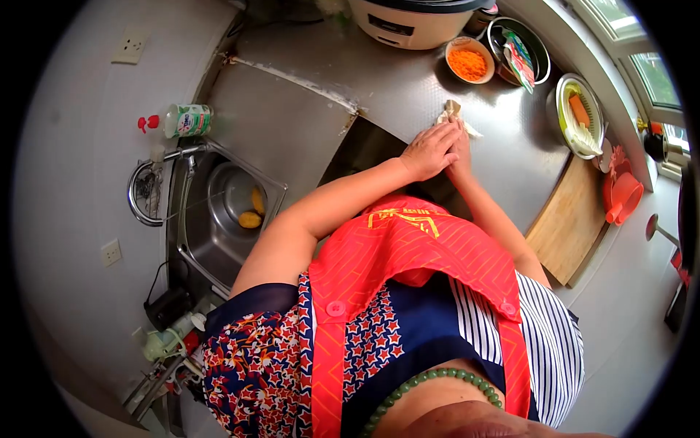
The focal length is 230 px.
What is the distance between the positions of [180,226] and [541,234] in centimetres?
135.3

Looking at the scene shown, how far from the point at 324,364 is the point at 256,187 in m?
0.762

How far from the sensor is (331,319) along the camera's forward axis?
0.170 meters

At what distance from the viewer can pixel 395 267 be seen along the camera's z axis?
0.156m

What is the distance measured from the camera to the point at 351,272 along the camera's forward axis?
218 millimetres

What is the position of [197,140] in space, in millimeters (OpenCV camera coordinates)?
(-550, -272, 606)

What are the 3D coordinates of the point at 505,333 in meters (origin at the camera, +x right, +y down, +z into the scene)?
(0.132, 0.102, 0.146)

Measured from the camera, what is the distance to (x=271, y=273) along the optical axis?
22.8cm

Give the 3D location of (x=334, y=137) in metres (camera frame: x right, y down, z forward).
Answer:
(-0.055, -0.203, 0.540)

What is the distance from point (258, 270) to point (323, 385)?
5.78 inches

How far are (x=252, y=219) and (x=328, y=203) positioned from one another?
632 mm

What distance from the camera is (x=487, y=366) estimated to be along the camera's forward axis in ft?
0.404

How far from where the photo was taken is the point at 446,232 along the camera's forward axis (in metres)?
0.257

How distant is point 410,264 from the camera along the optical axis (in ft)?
0.505

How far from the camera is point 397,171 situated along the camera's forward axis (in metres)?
0.395

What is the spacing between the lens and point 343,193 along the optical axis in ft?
1.135
